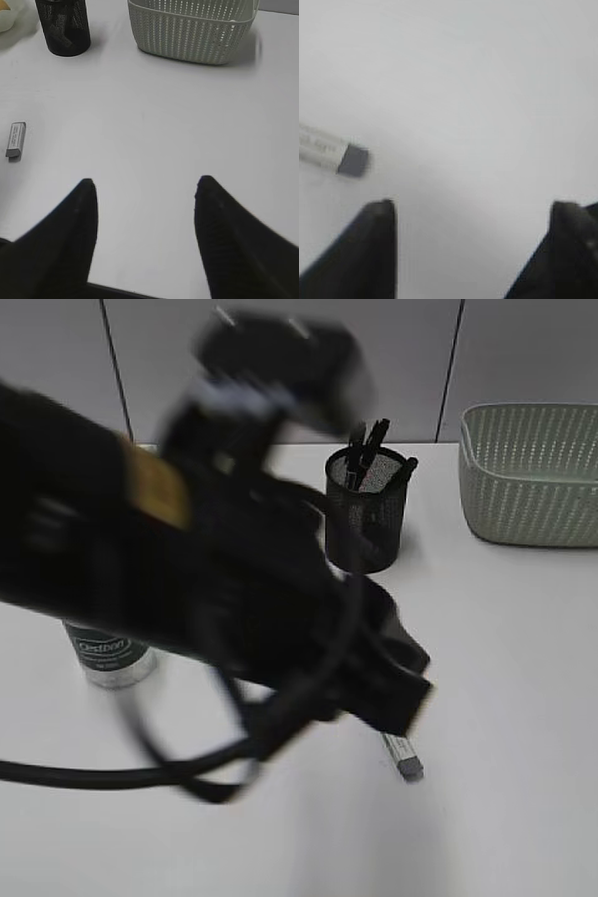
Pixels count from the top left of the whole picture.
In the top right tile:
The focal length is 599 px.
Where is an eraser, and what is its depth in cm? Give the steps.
Position in the image: (305, 144)
Edges: (299, 159), (311, 127)
Apparent size = √((311 - 299)² + (159 - 127)²) = 34 px
Physical size ≈ 1.7 cm
Depth = focal length · physical size / apparent size = 599 · 1.7 / 34 = 29.9 cm
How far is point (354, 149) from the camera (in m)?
0.299
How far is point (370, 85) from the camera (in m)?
0.320
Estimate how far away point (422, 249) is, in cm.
29.5
